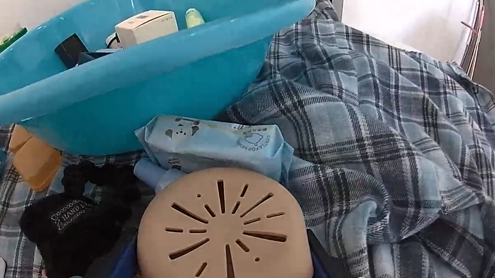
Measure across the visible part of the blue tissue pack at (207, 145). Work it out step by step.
True span ≈ 9.2 cm
Edge pixels: (137, 138), (293, 155)
Span in pixels = √((293 − 137)² + (155 − 138)²) = 157 px
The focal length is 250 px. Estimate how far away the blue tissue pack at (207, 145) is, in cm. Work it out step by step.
Distance = focal length × true span / span in pixels = 250 × 9.2 / 157 = 14.6 cm
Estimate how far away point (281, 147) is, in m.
0.13
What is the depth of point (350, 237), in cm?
10.5
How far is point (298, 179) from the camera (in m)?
0.14
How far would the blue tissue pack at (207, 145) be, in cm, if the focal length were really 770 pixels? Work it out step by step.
Distance = focal length × true span / span in pixels = 770 × 9.2 / 157 = 45.1 cm
